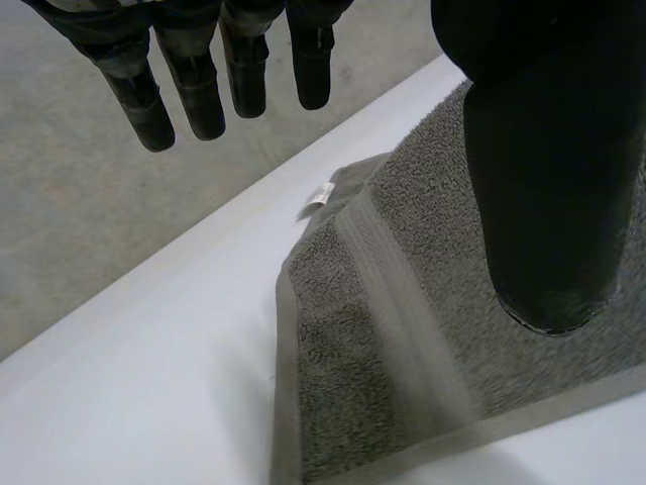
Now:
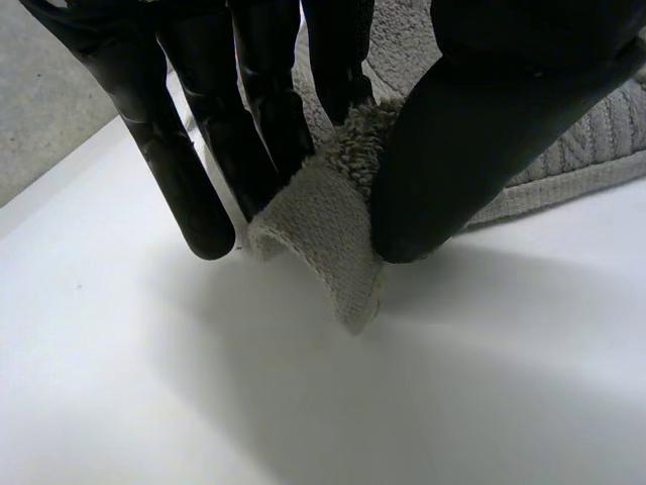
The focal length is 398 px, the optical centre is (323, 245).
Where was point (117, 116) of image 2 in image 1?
[262, 179]
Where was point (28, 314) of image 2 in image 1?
[200, 338]
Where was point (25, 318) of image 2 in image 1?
[198, 341]
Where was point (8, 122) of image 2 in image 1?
[189, 179]
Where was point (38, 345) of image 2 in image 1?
[207, 362]
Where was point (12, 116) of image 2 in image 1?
[193, 175]
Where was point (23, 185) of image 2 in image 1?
[189, 225]
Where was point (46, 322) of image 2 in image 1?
[212, 348]
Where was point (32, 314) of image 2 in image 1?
[203, 339]
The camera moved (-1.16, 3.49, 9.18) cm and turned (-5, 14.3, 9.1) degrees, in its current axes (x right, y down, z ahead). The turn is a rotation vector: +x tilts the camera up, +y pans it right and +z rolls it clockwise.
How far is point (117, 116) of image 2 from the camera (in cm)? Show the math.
Match in image 1: (262, 179)
Lens distortion: small
Corrected for the turn = (262, 179) rotated by (5, -14.3, -9.1) degrees = (138, 156)
Disparity in y = 156 - 116 = 40 px
Pixels from centre = 156 - 245 = -89 px
Depth = (focal length × move down - pixels from centre × move ahead) / disparity = (398 × 3.49 - (-89) × 9.18) / 40 = (1389.02 - (-817.02)) / 40 = 2206.04 / 40 = 55.2 cm
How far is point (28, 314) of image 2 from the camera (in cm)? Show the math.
Match in image 1: (200, 338)
Lens distortion: small
Corrected for the turn = (200, 338) rotated by (5, -14.3, -9.1) degrees = (100, 339)
Disparity in x = 100 - 28 = 72 px
Pixels from centre = 100 - 323 = -223 px
Depth = (focal length × move right - pixels from centre × move ahead) / disparity = (398 × (-1.16) - (-223) × 9.18) / 72 = (-461.68 - (-2047.14)) / 72 = 1585.46 / 72 = 22.0 cm
